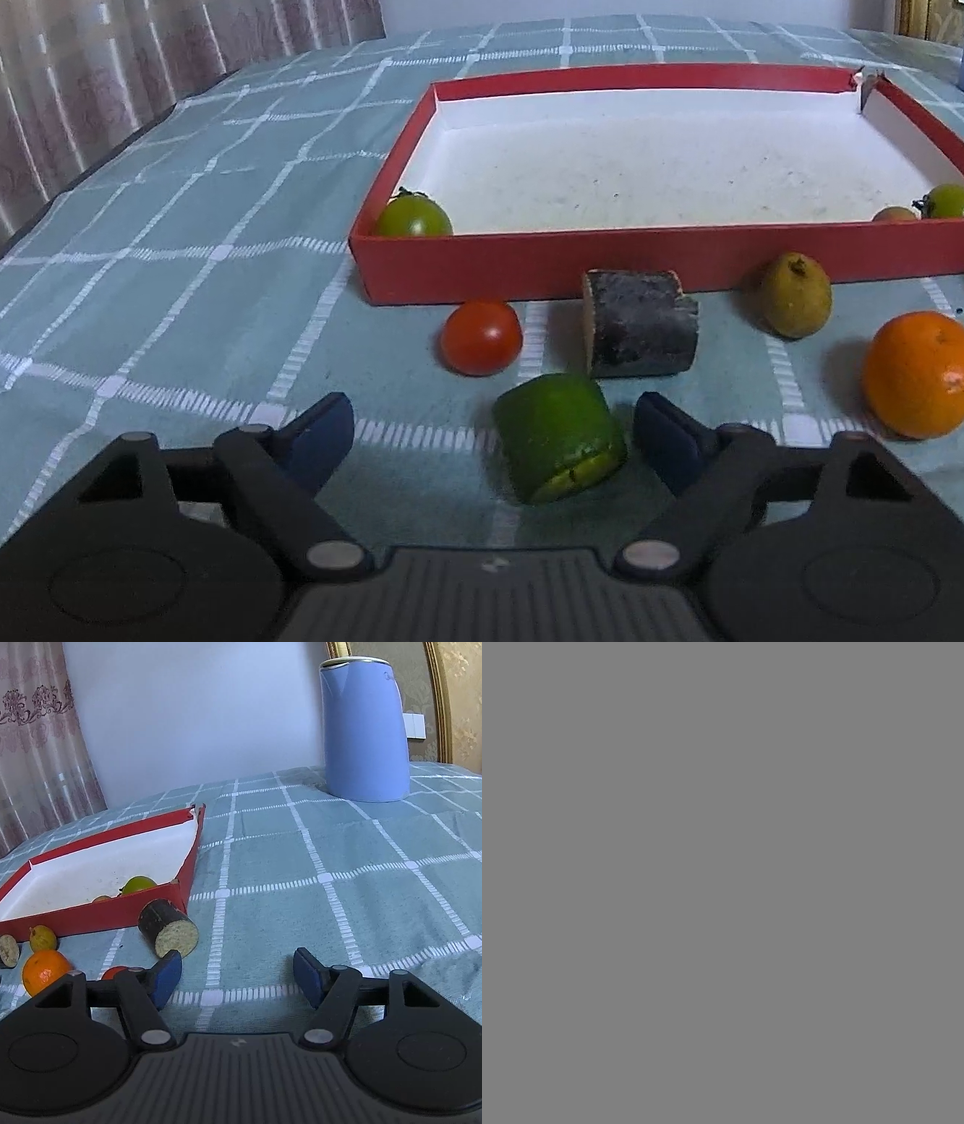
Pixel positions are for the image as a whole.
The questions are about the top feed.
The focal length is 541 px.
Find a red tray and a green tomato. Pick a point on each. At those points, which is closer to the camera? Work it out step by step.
Red tray: at (684, 259), depth ≈ 18.4 cm
Green tomato: at (413, 216), depth ≈ 20.9 cm
Compare the depths: 18.4 < 20.9
Closer: red tray
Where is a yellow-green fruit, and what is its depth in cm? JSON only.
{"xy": [795, 296], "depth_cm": 16.4}
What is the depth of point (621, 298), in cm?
16.0
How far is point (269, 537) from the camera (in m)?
0.064
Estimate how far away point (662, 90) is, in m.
0.331
